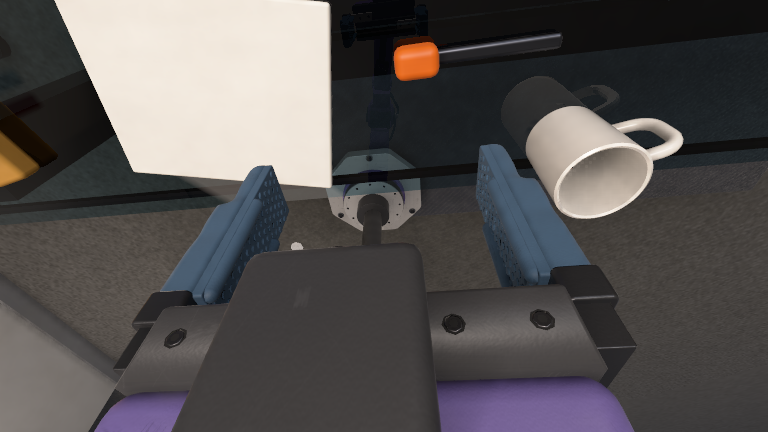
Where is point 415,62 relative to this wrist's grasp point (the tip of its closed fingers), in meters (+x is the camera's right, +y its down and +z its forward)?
(0.029, -0.110, 0.111)

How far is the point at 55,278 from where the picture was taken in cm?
164.7

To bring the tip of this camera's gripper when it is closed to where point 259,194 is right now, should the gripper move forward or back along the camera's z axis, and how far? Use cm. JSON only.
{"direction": "back", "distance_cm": 2.1}

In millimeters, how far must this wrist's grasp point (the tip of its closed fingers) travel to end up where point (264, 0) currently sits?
205

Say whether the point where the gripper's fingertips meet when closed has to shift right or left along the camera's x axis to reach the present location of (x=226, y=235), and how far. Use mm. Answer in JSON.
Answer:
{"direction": "left", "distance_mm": 52}

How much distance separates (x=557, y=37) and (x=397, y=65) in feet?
0.440

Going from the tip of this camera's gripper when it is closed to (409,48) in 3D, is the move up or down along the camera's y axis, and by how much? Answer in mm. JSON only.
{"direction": "up", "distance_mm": 121}

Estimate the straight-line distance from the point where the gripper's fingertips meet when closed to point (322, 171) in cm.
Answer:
21.2

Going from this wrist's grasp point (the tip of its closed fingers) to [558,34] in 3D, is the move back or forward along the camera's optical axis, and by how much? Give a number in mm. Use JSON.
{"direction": "forward", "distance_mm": 112}

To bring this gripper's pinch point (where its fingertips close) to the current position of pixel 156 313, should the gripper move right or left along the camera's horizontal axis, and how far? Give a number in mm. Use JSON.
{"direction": "left", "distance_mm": 59}

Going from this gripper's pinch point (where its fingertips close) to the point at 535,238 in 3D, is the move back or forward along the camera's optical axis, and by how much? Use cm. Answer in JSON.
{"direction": "back", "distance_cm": 6.0}

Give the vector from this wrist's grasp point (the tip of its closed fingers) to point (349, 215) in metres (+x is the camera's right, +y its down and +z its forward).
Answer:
(-0.126, 0.015, 1.065)

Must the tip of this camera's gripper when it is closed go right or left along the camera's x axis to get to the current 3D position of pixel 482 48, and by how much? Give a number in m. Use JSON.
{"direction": "right", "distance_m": 0.087}

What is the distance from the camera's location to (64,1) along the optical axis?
259mm

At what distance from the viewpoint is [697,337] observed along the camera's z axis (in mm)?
1934

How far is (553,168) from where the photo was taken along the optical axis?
0.279 meters

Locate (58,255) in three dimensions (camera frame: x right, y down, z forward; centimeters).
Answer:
(-154.0, 18.7, 153.9)

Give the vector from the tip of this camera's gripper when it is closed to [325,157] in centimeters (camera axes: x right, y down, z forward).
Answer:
(-5.9, -4.5, 18.9)
